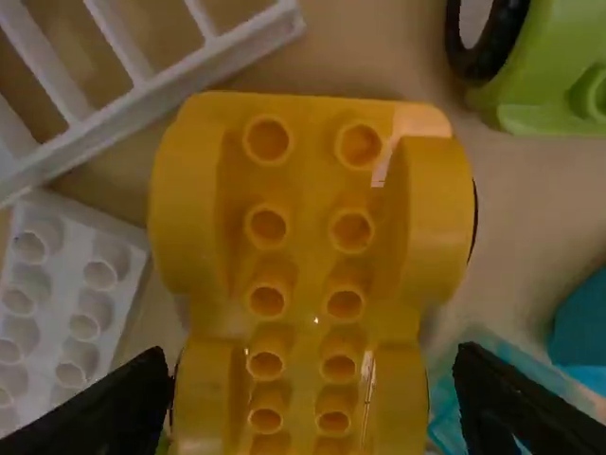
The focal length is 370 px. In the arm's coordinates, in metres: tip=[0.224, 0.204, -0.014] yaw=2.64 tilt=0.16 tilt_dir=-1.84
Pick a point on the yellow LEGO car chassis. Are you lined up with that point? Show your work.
Yellow LEGO car chassis: pixel (303, 238)
Going straight down, the gripper lands at: (312, 365)
Gap right in the picture ≈ -0.001 m
Gap up in the picture ≈ 0.038 m
Picture right, in the arm's axes = (cos(yaw), sin(yaw)) = (cos(2.64), sin(2.64)) = (-0.877, 0.481)
Picture up, in the arm's axes = (-sin(yaw), cos(yaw)) = (-0.481, -0.877)
Move = gap right × picture right + gap up × picture up = -0.001 × (-0.877, 0.481) + 0.038 × (-0.481, -0.877) = (-0.017, -0.034) m
Target = tip + move = (0.224, 0.204) + (-0.017, -0.034) = (0.207, 0.170) m
Distance to move = √((-0.017)² + (-0.034)²) = 0.038 m
Lined up (within 0.02 m)? 0.038 ≥ 0.02, so no
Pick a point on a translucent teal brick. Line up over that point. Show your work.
Translucent teal brick: pixel (447, 424)
Going straight down, the gripper lands at: (312, 365)
Gap right in the picture ≈ 0.040 m
Gap up in the picture ≈ -0.029 m
Picture right, in the arm's axes = (cos(yaw), sin(yaw)) = (cos(2.64), sin(2.64)) = (-0.877, 0.481)
Picture up, in the arm's axes = (-sin(yaw), cos(yaw)) = (-0.481, -0.877)
Move = gap right × picture right + gap up × picture up = 0.040 × (-0.877, 0.481) + (-0.029) × (-0.481, -0.877) = (-0.021, 0.045) m
Target = tip + move = (0.224, 0.204) + (-0.021, 0.045) = (0.203, 0.249) m
Distance to move = √((-0.021)² + 0.045²) = 0.050 m
Lined up before the move (within 0.02 m)? 0.050 ≥ 0.02, so no
